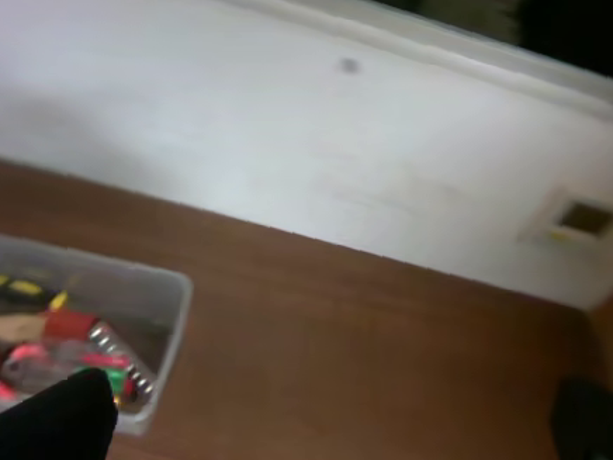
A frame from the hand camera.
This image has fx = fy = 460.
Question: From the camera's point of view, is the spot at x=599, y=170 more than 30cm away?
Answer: yep

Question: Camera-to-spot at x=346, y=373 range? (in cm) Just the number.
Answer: 66.1

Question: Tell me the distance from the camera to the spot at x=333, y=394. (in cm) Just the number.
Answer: 63.7

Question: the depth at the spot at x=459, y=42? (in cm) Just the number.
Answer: 51.7

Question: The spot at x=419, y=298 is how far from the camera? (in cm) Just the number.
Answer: 77.4

